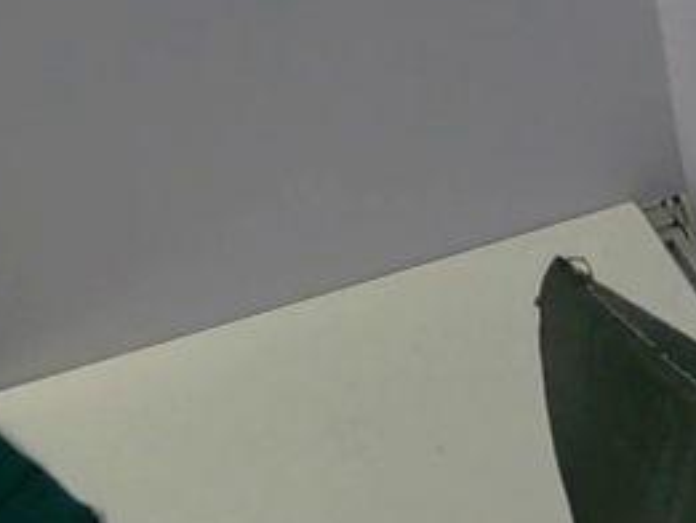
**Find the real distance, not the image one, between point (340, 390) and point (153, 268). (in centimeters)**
From point (340, 390) to point (153, 268) it is 19.3 centimetres.

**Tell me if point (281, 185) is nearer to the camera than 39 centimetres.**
Nope.

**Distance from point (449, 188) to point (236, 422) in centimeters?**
Point (236, 422) and point (449, 188) are 25.6 centimetres apart.

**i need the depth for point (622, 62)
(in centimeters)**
Judging by eye, point (622, 62) is 82.5 centimetres from the camera.

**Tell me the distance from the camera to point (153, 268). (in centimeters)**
The z-distance from the camera to point (153, 268) is 88.0 centimetres.

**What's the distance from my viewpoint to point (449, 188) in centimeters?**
Point (449, 188) has a depth from the camera of 87.3 centimetres.

